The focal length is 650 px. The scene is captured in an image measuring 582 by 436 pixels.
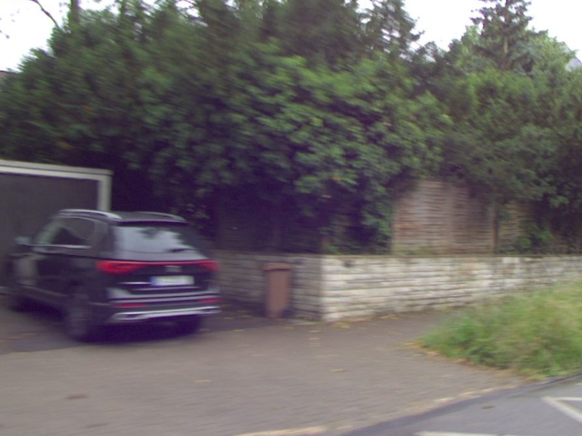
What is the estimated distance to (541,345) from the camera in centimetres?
788

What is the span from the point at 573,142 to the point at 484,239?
2.87 m

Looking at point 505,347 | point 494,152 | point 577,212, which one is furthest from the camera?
point 577,212

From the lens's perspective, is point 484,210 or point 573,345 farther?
point 484,210

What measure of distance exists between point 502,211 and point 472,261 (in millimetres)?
1269

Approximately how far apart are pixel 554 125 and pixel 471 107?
84.1 inches

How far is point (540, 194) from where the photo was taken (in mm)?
15763

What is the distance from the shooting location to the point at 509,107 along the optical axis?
1499 cm

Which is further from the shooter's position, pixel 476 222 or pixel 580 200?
pixel 580 200

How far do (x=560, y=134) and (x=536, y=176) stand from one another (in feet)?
4.33

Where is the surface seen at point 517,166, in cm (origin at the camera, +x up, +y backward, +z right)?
(102, -1329, 486)

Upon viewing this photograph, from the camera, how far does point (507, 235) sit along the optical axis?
15.2 m

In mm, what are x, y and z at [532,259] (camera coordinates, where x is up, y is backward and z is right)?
(-946, -15167, 5939)

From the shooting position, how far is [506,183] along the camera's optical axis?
14.2 m

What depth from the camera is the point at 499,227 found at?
48.9ft

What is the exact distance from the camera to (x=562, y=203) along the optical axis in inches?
627

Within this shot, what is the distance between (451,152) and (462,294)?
3613 mm

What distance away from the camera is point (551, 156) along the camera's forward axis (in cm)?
1533

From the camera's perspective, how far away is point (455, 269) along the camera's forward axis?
13.2m

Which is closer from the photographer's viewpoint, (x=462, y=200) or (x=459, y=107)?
(x=462, y=200)

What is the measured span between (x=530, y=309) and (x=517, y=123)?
724 cm

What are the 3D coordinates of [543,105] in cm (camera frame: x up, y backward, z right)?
(288, -1714, 696)

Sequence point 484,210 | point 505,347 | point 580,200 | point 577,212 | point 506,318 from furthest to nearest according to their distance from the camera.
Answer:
point 577,212, point 580,200, point 484,210, point 506,318, point 505,347
